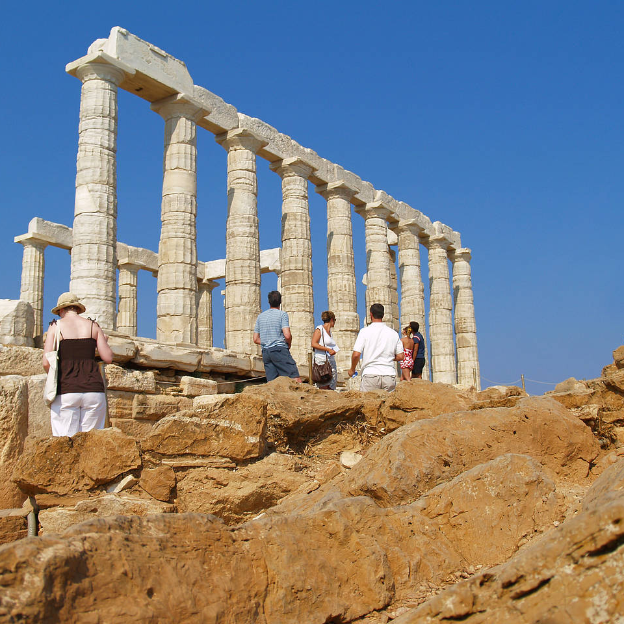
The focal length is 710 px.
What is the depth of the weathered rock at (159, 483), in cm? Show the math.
Edges: (138, 483), (176, 483)
True size ~ 27.1 cm
Apparent size = 176 - 138 = 38 px
Distance = focal length * true size / apparent size = 710 * 27.1 / 38 = 506.3 cm
